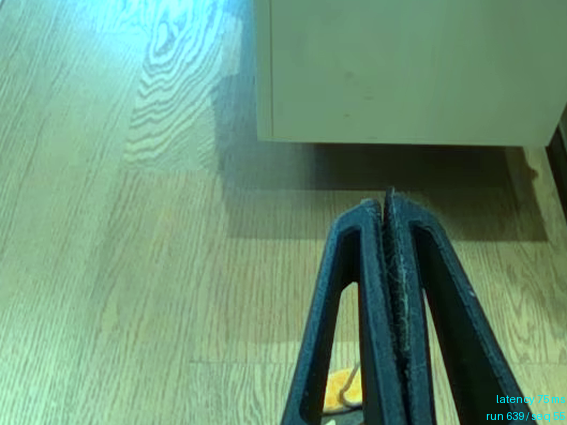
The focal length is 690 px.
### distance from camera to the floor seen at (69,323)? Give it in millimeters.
About 846 millimetres.

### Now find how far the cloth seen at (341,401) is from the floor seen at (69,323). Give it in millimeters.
About 346 millimetres.

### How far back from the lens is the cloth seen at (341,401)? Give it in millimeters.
About 757 millimetres.

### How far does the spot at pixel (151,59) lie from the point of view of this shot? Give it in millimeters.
About 1169 millimetres.

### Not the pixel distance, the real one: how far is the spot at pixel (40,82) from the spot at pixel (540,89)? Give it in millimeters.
About 766 millimetres.

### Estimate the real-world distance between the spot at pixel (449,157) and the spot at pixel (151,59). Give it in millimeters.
About 519 millimetres.

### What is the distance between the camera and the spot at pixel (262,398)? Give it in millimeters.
About 783 millimetres.

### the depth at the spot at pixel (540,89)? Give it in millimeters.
About 816 millimetres.

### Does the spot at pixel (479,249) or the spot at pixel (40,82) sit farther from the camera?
The spot at pixel (40,82).

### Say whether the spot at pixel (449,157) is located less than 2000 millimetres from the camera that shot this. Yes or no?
Yes.

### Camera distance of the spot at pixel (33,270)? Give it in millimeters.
About 897 millimetres.

